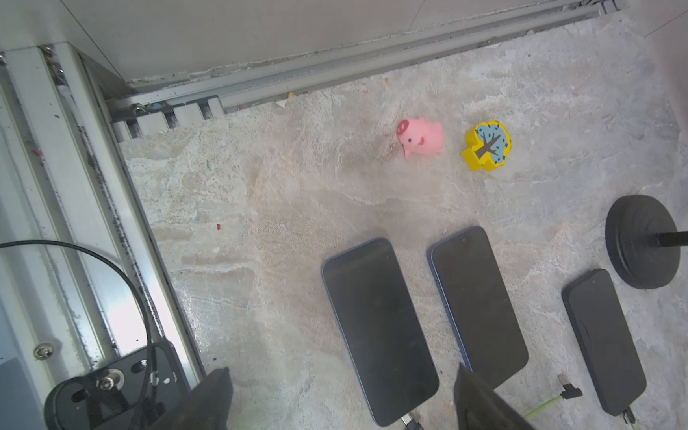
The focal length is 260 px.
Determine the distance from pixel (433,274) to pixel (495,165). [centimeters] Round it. 13 cm
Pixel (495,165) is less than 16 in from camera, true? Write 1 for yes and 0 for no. 1
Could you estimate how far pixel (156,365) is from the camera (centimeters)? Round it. 18 cm
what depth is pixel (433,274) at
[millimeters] 254 mm
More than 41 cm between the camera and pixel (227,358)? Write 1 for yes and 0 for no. 0
